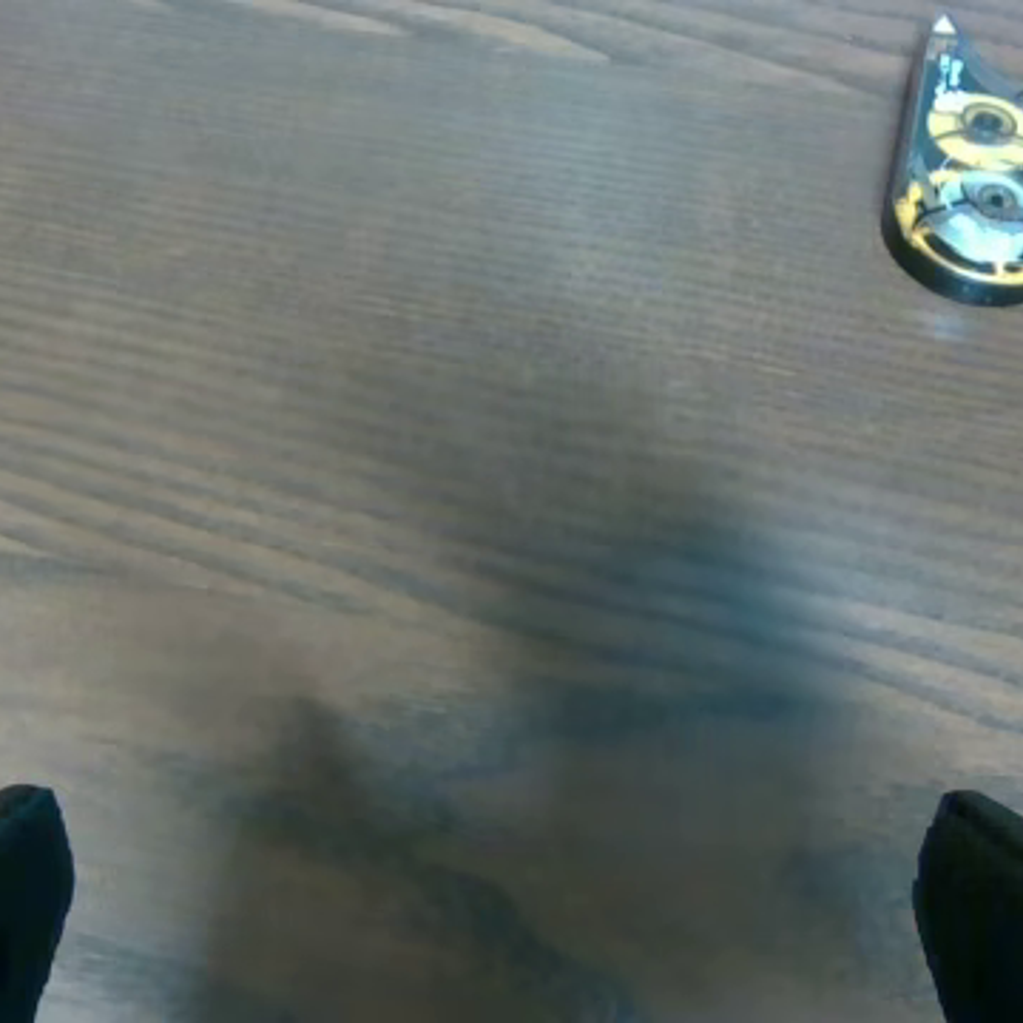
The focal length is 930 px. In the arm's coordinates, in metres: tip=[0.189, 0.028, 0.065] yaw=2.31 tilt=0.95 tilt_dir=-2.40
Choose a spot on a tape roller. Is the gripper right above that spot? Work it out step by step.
Tape roller: pixel (987, 203)
Where the gripper would land: (478, 910)
Offset right in the image ≈ 0.123 m
Offset up in the image ≈ 0.159 m
Image right, in the arm's axes = (cos(yaw), sin(yaw)) = (cos(2.31), sin(2.31)) = (-0.674, 0.739)
Image up, in the arm's axes = (-sin(yaw), cos(yaw)) = (-0.739, -0.674)
Move = offset right × image right + offset up × image up = 0.123 × (-0.674, 0.739) + 0.159 × (-0.739, -0.674) = (-0.200, -0.016) m
New position = tip + move = (0.189, 0.028) + (-0.200, -0.016) = (-0.011, 0.012) m
Length of the move = √((-0.200)² + (-0.016)²) = 0.201 m
Lined up (within 0.02 m)? 0.201 ≥ 0.02, so no
